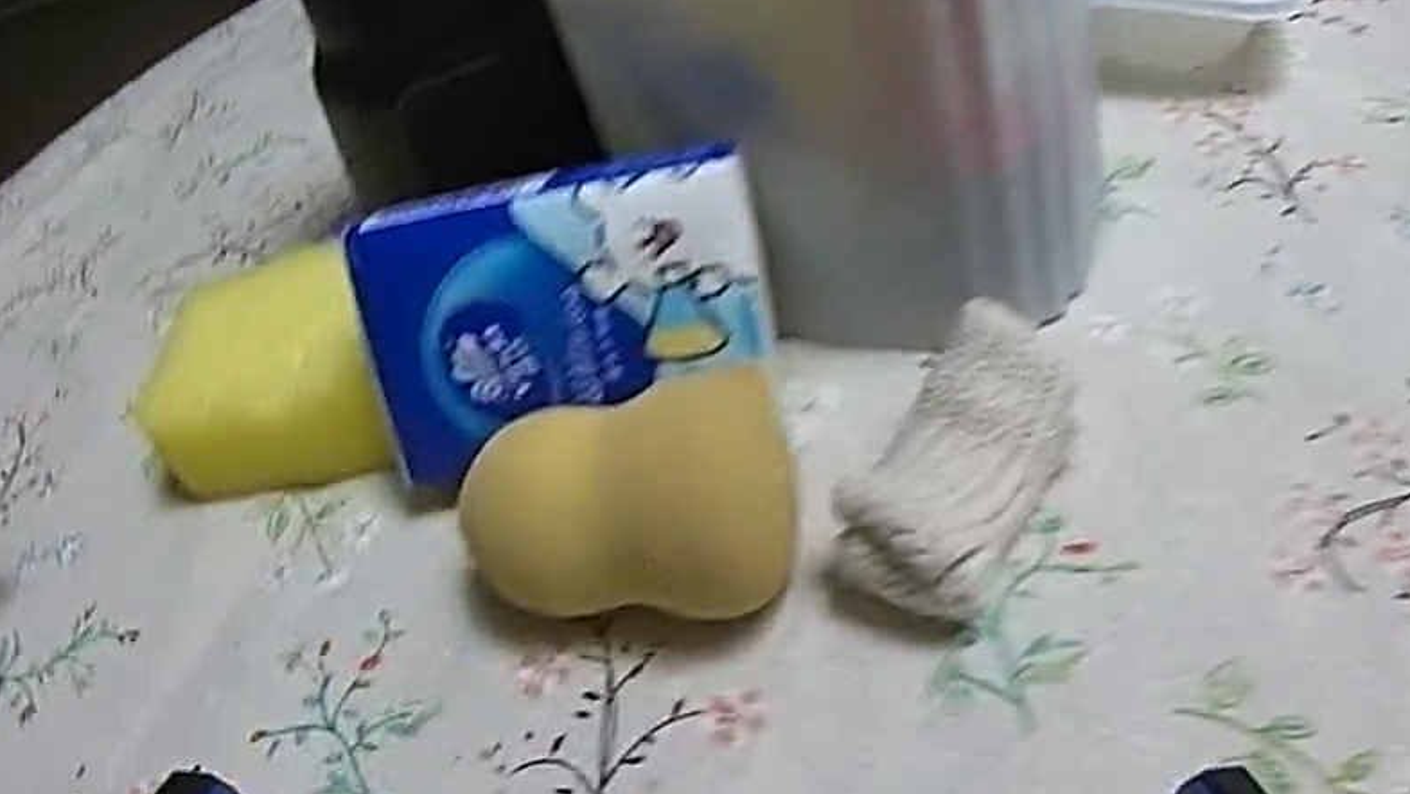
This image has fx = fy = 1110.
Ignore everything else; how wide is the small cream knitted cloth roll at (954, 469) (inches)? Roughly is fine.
1 inch or so.
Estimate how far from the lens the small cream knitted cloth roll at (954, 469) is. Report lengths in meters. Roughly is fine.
Depth: 0.17 meters.
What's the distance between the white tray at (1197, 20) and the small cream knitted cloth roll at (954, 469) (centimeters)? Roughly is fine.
They're about 17 centimeters apart.
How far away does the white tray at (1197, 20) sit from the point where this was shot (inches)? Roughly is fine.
Approximately 10 inches.
